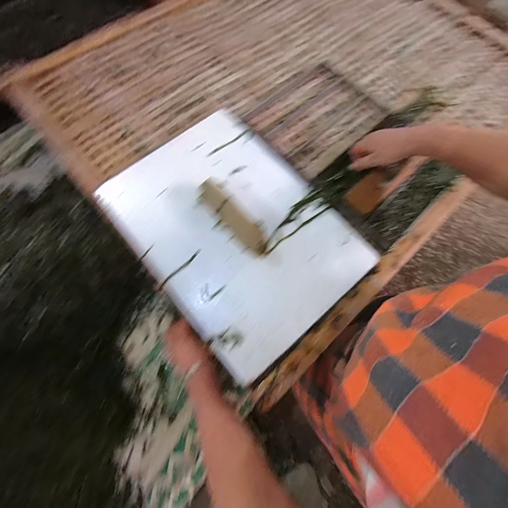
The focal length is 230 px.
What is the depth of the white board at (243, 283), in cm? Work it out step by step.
Opposite edges: (152, 151), (313, 324)
Actual size: about 38.4 cm
Size in the image = sqrt((313 - 152)^2 + (324 - 151)^2) = 236 px
Distance from the camera = focal length * actual size / size in the image = 230 * 38.4 / 236 = 37.4 cm
